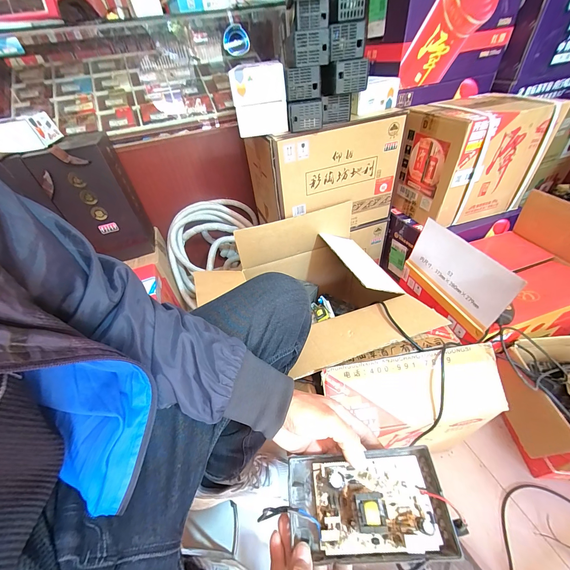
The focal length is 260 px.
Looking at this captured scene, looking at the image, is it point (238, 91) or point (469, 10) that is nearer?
point (238, 91)

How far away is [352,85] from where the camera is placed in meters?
0.59

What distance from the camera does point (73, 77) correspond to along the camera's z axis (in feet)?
2.95

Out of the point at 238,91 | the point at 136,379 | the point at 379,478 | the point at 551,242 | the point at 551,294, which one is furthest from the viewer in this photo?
the point at 551,242

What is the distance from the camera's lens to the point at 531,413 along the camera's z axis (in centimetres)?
54.8

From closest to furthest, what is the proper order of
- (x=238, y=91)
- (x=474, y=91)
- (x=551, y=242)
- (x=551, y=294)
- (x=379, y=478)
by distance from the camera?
(x=379, y=478) → (x=238, y=91) → (x=551, y=294) → (x=551, y=242) → (x=474, y=91)

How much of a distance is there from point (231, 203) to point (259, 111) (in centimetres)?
51.3

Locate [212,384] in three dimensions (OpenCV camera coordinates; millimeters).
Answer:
(-81, 113, 293)

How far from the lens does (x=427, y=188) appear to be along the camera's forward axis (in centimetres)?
75.5

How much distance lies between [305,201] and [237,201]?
44.5 cm

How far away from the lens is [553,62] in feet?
2.45

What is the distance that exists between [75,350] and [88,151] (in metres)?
0.71

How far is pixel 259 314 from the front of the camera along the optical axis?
0.38 m

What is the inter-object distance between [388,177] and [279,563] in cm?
86.3

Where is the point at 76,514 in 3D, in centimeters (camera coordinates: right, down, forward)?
(-20.4, 22.5, 25.5)

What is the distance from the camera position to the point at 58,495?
10.23 inches

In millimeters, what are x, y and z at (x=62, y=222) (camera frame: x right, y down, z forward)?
(-225, -63, 264)

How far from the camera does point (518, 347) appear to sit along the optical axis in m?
0.62

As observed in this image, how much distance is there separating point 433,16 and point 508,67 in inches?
12.65

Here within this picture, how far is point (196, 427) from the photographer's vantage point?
13.12 inches

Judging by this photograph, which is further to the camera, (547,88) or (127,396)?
(547,88)

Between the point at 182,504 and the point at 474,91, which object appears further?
the point at 474,91

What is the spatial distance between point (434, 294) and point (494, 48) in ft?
2.33
